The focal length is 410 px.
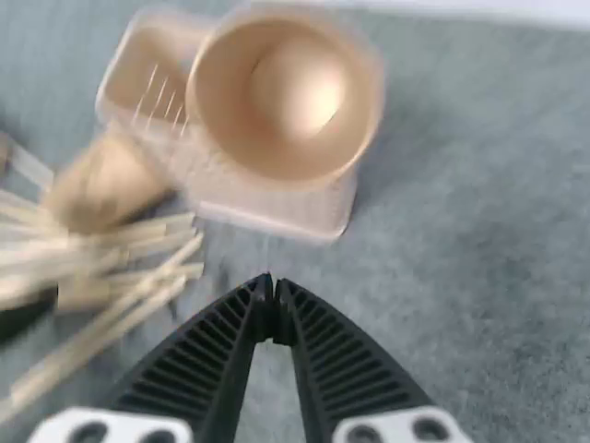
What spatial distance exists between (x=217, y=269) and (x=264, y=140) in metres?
0.17

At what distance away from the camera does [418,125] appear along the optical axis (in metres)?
0.40

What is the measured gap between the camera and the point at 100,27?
45.8 cm

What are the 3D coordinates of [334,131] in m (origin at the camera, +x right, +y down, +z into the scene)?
(0.015, -0.047, 0.216)

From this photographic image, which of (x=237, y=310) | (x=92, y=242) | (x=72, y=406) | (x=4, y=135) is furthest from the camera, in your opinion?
(x=4, y=135)

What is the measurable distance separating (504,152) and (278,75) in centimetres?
26.6

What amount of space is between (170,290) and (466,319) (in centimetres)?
24.5

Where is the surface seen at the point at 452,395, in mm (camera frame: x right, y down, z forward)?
(113, 133, 320)

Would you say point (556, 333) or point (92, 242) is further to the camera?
point (92, 242)

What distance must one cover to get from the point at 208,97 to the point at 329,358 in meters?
0.14

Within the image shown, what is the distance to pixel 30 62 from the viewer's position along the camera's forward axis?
445 millimetres

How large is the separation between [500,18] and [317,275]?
1.109 feet

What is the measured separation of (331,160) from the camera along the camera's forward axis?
0.20m

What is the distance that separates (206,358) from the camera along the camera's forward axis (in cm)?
9.6

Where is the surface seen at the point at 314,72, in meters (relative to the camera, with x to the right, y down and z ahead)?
(0.005, -0.075, 0.210)

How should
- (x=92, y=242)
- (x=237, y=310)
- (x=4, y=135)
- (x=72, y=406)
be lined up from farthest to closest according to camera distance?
(x=4, y=135) → (x=92, y=242) → (x=72, y=406) → (x=237, y=310)

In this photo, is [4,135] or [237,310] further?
[4,135]

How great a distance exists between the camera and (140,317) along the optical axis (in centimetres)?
34.3

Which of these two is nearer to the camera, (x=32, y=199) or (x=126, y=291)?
(x=126, y=291)

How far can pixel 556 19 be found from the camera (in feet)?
1.42

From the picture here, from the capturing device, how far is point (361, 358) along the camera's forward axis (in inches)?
3.78

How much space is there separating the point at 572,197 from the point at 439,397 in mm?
214

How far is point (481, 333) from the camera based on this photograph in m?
0.33
